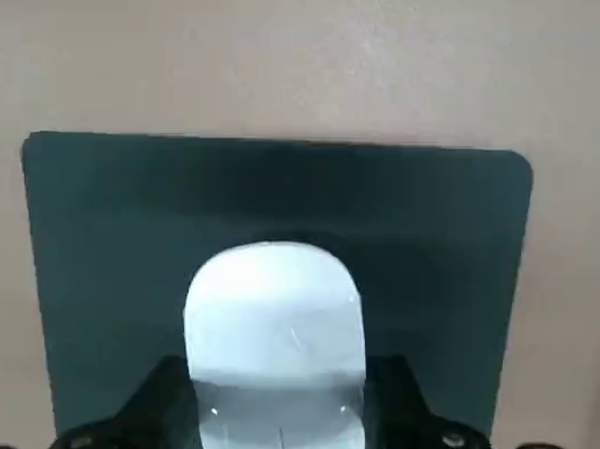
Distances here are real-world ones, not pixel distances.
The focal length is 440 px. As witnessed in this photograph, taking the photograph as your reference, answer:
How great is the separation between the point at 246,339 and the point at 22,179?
0.422ft

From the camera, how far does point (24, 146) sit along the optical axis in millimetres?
183

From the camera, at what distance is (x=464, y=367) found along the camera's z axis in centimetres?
18.6

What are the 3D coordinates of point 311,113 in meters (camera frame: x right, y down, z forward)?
(0.004, -0.043, 0.169)

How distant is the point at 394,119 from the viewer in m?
0.167

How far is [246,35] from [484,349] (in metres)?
0.160

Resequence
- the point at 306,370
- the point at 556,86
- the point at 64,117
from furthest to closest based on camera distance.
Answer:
the point at 64,117
the point at 556,86
the point at 306,370

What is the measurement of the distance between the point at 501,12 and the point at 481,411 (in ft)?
0.537

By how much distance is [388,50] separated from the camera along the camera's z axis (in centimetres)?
16.2

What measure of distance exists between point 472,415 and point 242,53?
0.182 meters

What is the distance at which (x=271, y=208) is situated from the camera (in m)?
0.177

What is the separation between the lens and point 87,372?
205mm

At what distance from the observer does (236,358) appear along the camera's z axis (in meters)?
0.131

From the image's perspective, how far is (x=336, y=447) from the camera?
0.438ft

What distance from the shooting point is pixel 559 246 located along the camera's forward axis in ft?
0.560

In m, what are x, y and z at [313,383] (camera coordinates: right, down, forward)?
(0.004, 0.048, 0.131)

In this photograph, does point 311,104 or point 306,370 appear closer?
point 306,370

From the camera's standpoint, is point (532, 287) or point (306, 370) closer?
point (306, 370)

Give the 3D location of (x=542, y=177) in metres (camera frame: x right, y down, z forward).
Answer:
(0.094, -0.018, 0.166)

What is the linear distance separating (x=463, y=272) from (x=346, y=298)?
7.2 centimetres

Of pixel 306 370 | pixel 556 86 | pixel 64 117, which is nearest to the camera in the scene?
pixel 306 370
